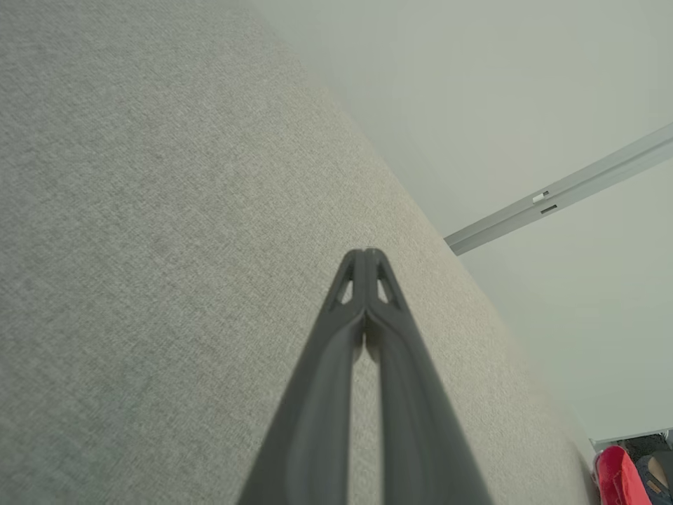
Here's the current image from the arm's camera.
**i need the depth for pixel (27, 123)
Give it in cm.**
14.9cm.

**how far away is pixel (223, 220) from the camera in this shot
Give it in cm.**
20.1cm.

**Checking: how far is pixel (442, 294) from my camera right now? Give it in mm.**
364mm.

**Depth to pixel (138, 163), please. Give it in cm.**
17.8cm.

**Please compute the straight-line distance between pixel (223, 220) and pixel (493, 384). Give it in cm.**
32.7cm.

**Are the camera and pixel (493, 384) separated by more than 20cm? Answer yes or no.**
Yes.

